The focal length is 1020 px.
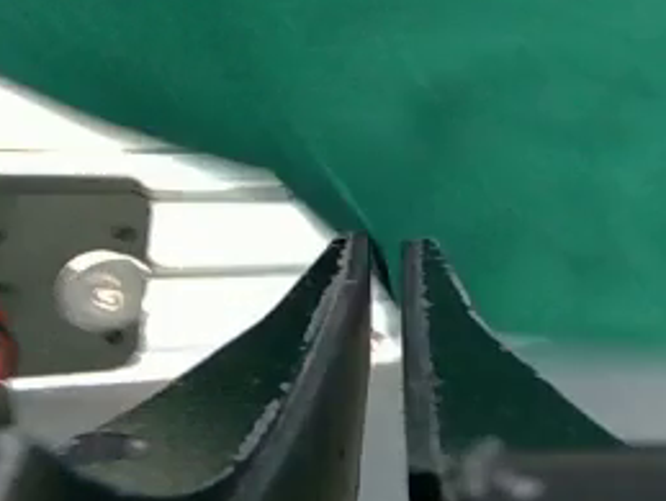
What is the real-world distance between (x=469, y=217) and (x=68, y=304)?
0.442 ft

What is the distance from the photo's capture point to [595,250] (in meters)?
0.326

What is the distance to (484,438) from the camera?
0.256ft

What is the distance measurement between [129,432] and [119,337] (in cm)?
28.4

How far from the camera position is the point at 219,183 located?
342 mm

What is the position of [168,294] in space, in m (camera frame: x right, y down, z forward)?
(-0.055, 0.014, 0.356)

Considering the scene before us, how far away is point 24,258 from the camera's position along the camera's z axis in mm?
332

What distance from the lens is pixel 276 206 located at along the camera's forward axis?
1.157 feet

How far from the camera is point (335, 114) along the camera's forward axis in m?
0.314

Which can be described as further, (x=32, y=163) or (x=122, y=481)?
(x=32, y=163)

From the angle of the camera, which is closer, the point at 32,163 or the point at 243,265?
the point at 32,163

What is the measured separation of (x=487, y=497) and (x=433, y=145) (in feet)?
0.937

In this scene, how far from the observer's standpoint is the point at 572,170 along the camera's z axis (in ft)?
1.047

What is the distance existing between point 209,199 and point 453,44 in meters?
0.098

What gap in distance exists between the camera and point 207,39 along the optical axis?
0.307 meters

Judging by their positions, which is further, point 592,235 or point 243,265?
point 243,265

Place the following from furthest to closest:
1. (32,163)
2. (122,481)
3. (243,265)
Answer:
(243,265)
(32,163)
(122,481)

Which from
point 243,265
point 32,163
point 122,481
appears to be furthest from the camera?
point 243,265

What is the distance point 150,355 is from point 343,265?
246 millimetres

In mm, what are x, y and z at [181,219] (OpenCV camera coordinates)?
(-50, -11, 344)

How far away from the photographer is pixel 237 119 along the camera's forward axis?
32.1cm

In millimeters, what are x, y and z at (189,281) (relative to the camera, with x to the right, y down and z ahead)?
(-49, 10, 357)

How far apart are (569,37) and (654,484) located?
0.961ft
